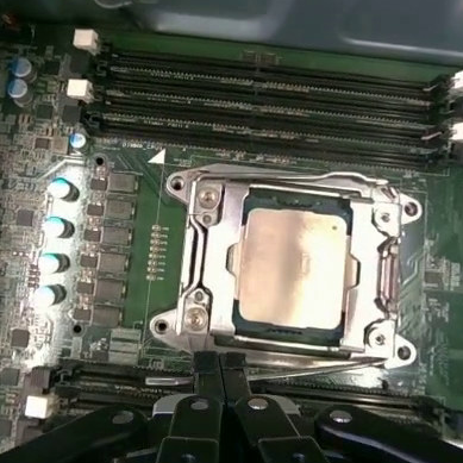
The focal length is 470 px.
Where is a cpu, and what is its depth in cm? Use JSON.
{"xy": [292, 261], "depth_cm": 17.8}
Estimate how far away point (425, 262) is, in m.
0.186
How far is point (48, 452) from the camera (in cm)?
9.1
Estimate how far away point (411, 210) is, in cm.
19.0
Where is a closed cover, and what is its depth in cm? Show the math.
Location: (202, 258)
Opposite edges: (182, 262), (396, 275)
Apparent size = √((396 - 182)² + (275 - 262)²) = 214 px
Real size ≈ 8.2 cm
Depth = focal length × real size / apparent size = 470 × 8.2 / 214 = 18.0 cm
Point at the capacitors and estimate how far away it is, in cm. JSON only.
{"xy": [54, 223], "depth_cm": 17.9}
